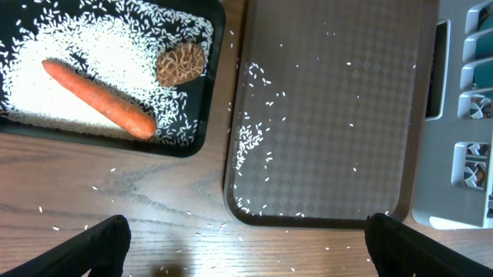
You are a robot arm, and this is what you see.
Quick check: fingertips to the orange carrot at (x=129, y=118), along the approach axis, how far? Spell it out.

One hundred eighty-five millimetres.

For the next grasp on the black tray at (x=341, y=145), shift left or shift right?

Right.

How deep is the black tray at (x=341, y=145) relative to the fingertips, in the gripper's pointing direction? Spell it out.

Two hundred fifty-seven millimetres.

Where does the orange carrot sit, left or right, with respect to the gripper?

Left.

